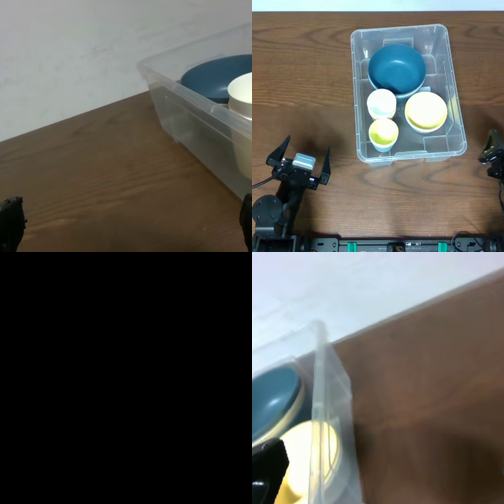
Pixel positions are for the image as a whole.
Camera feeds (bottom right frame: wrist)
How far does the blue bowl at [253, 406] lie from the point of view of this shot? -> roughly 41.6 cm
I need to line up with the blue bowl at [253, 406]. How far sideways? -> left 25.7 cm
